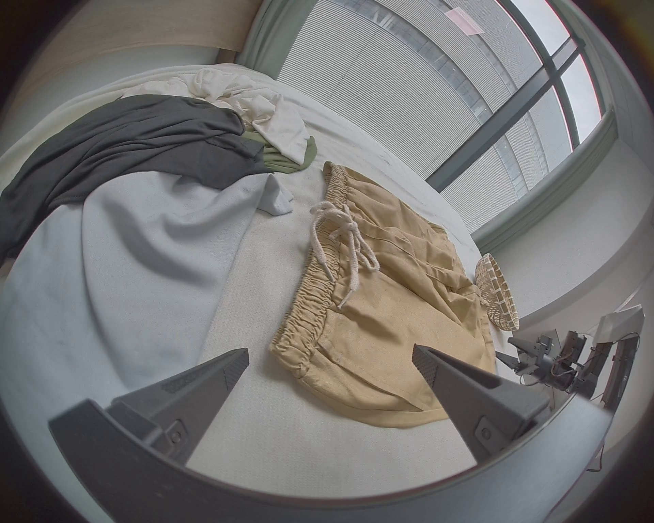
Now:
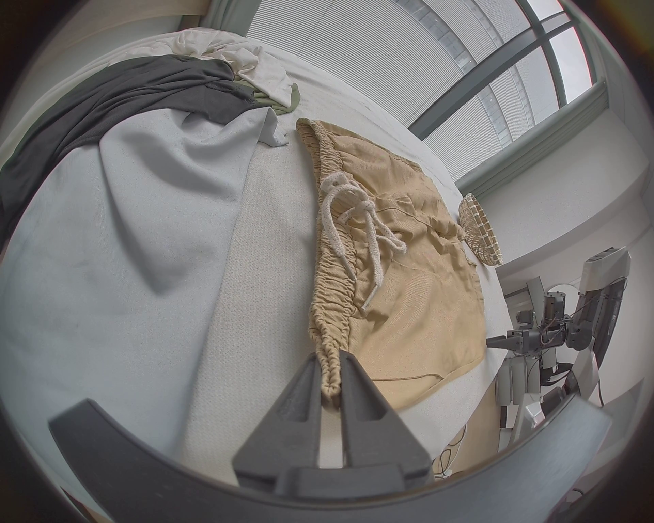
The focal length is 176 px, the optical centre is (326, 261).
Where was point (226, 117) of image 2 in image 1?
[222, 181]
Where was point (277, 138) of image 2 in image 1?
[279, 207]
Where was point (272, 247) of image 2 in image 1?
[251, 349]
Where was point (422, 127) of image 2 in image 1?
[440, 179]
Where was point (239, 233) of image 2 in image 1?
[216, 329]
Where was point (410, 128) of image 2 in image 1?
[427, 180]
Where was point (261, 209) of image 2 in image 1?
[246, 299]
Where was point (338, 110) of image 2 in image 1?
[355, 166]
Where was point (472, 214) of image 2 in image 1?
[489, 278]
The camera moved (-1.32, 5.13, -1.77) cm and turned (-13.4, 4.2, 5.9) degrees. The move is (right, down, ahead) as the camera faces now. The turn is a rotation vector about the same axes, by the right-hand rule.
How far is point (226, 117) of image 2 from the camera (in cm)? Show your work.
Same point in image 1: (222, 181)
Lens distortion: too large to triangulate
Estimated depth ≈ 12.8 cm
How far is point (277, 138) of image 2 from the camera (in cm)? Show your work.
Same point in image 1: (279, 207)
Lens distortion: too large to triangulate
Estimated depth ≈ 17.7 cm
